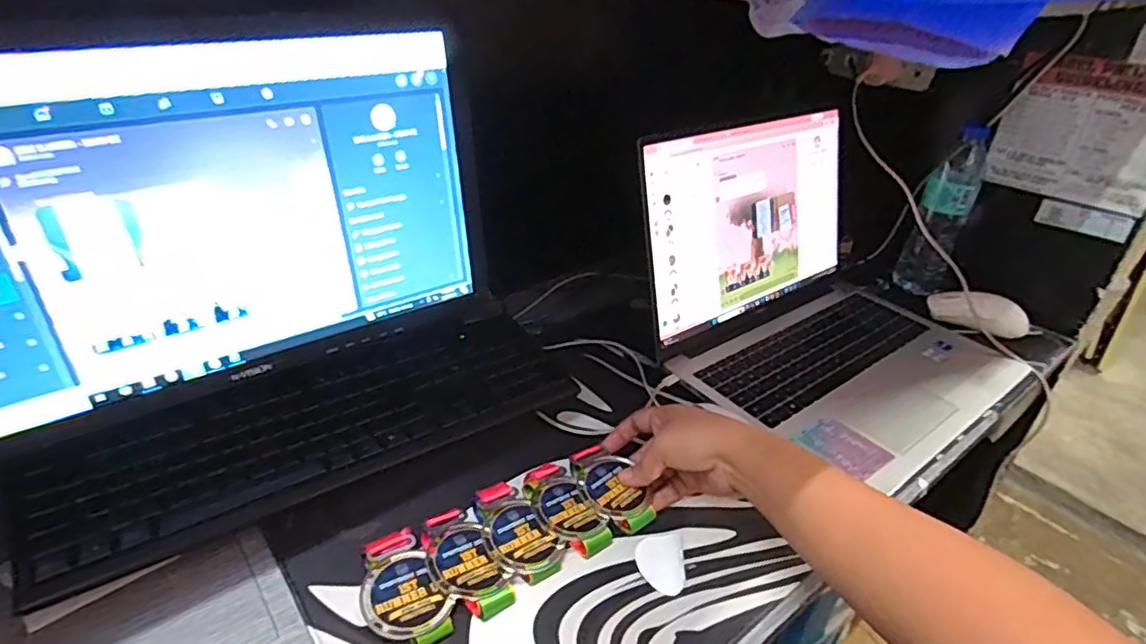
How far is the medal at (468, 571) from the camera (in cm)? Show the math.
Edges: (434, 516), (495, 616)
Physical size ≈ 8.6 cm
Apparent size = √((495 - 434)² + (616 - 516)²) = 117 px
Focal length ≈ 620 px
Depth = focal length · physical size / apparent size = 620 · 8.6 / 117 = 45.6 cm
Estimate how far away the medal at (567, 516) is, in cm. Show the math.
Edges: (536, 468), (597, 553)
Physical size ≈ 8.5 cm
Apparent size = √((597 - 536)² + (553 - 468)²) = 105 px
Depth = focal length · physical size / apparent size = 620 · 8.5 / 105 = 50.2 cm
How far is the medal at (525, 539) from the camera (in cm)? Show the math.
Edges: (480, 490), (551, 575)
Physical size ≈ 8.7 cm
Apparent size = √((551 - 480)² + (575 - 490)²) = 111 px
Depth = focal length · physical size / apparent size = 620 · 8.7 / 111 = 48.6 cm
